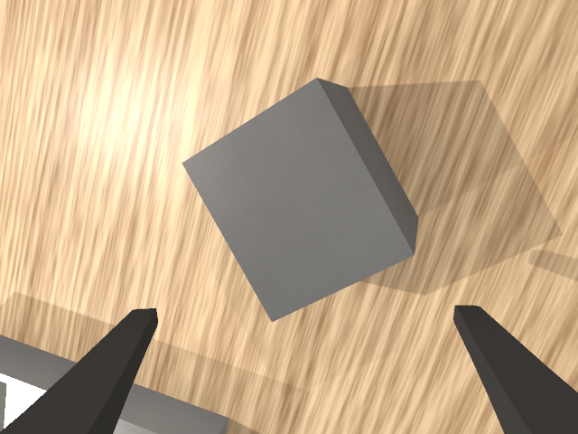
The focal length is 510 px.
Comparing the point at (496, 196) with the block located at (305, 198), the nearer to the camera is the block located at (305, 198).
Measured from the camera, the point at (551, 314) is 232 mm away.
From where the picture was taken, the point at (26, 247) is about 302 mm away.
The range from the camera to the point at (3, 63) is 282 mm.
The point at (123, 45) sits 262 mm from the camera.
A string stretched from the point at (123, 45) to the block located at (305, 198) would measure 145 mm.
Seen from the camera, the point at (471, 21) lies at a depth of 218 mm.
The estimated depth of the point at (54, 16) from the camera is 269 mm.
